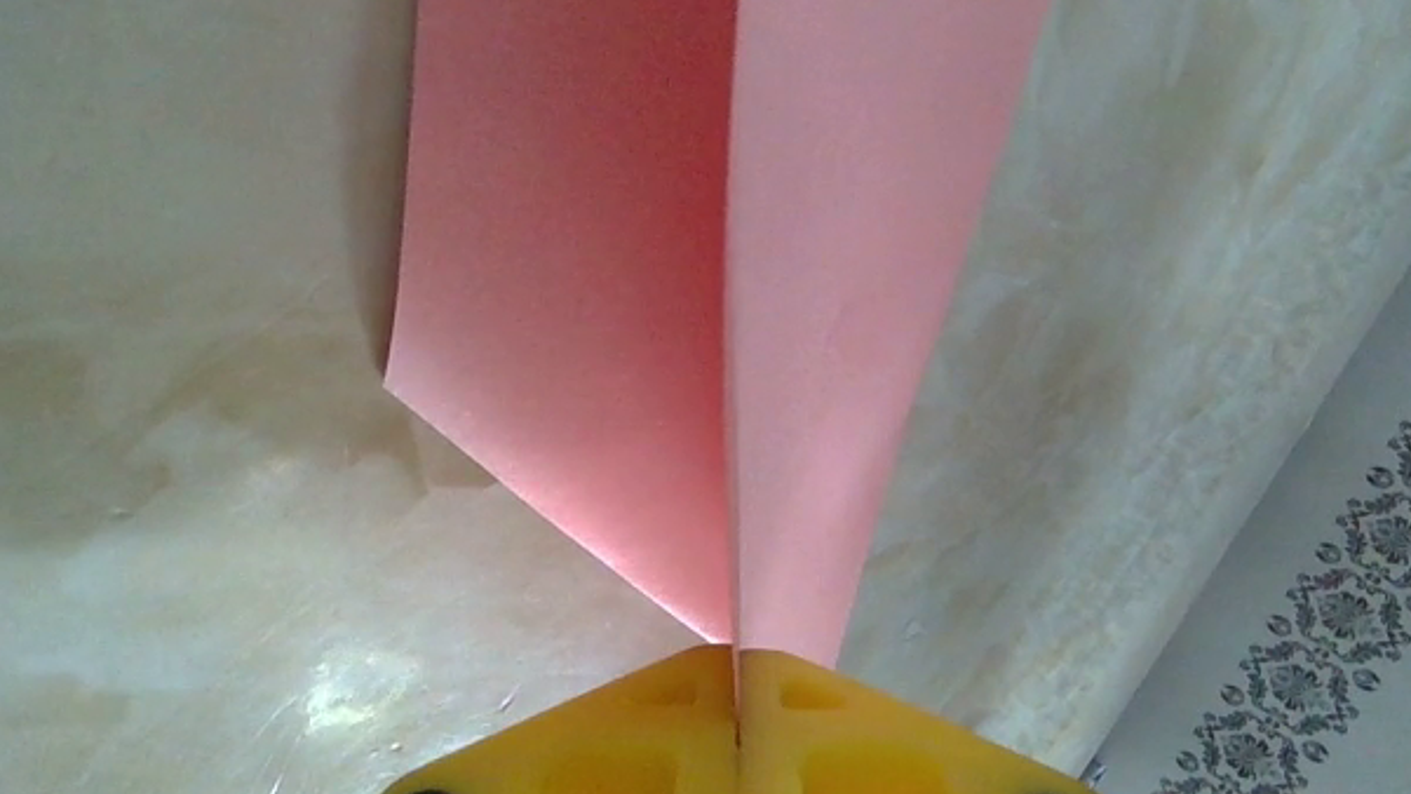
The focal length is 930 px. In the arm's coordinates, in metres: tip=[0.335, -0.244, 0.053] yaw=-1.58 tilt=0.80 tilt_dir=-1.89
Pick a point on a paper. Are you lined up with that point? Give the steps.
Paper: pixel (883, 151)
Going straight down, the gripper lands at: (527, 497)
Error right in the image ≈ 0.058 m
Error up in the image ≈ 0.030 m
Image right, in the arm's axes = (cos(yaw), sin(yaw)) = (cos(-1.58), sin(-1.58)) = (-0.009, -1.000)
Image up, in the arm's axes = (-sin(yaw), cos(yaw)) = (1.000, -0.009)
Move = error right × image right + error up × image up = 0.058 × (-0.009, -1.000) + 0.030 × (1.000, -0.009) = (0.029, -0.058) m
New position = tip + move = (0.335, -0.244) + (0.029, -0.058) = (0.364, -0.302) m
Distance to move = √(0.029² + (-0.058)²) = 0.065 m
Lined up (within 0.02 m)? 0.065 ≥ 0.02, so no
